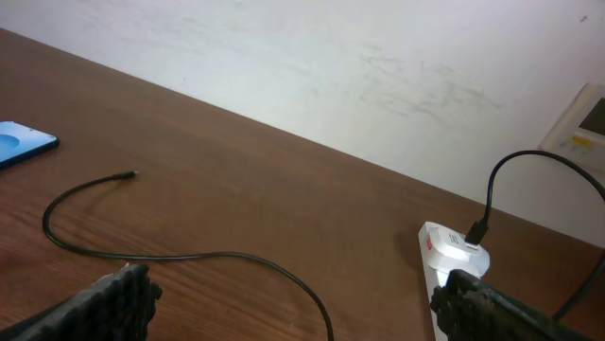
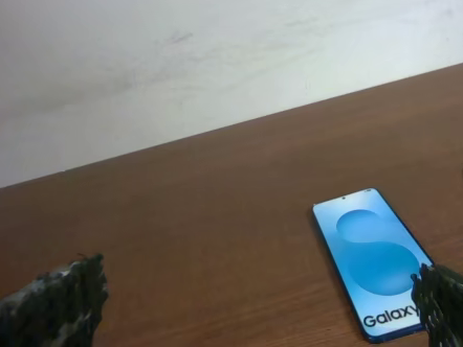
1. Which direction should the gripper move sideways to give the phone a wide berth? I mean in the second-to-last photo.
right
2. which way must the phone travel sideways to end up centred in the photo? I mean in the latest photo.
left
